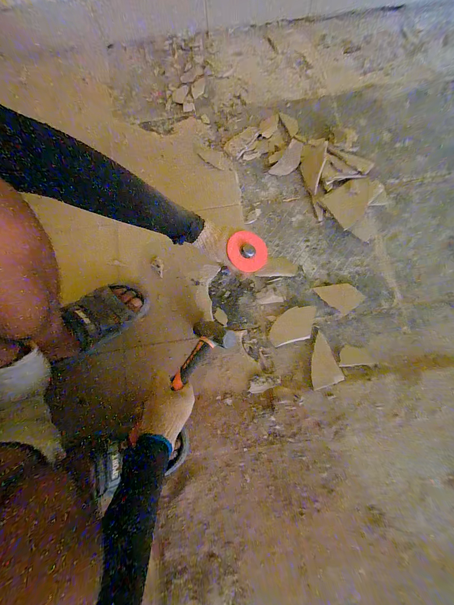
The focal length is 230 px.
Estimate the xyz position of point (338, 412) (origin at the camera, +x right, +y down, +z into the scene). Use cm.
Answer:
(23.1, 22.7, 48.2)

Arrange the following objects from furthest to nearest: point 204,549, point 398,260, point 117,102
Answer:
point 117,102 > point 398,260 > point 204,549

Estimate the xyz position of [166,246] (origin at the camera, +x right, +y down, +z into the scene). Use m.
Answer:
(-0.146, -0.134, 0.558)

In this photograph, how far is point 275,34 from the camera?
0.710 meters

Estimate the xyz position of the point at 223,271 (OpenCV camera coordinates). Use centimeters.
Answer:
(-0.9, -7.5, 56.7)

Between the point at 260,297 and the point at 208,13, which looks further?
the point at 208,13

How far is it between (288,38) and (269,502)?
1.219 meters

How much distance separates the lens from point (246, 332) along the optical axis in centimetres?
54.0

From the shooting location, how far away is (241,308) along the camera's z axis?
55.3 cm

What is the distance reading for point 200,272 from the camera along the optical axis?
0.567 meters

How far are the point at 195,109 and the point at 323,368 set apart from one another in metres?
0.759

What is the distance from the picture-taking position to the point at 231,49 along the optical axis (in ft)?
2.295

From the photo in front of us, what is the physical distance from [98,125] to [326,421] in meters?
0.933

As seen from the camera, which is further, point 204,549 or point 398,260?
point 398,260

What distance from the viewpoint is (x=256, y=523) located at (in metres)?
0.445

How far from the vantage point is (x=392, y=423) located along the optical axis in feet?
1.552

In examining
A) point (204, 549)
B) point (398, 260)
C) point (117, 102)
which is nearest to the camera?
point (204, 549)

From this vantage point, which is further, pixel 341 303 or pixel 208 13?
pixel 208 13

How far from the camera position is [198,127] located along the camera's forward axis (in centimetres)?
64.4

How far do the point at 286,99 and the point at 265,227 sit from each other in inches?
15.73

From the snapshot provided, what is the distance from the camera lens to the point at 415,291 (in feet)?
1.812

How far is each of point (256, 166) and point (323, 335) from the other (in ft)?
1.533

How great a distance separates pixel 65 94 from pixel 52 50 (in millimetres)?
97
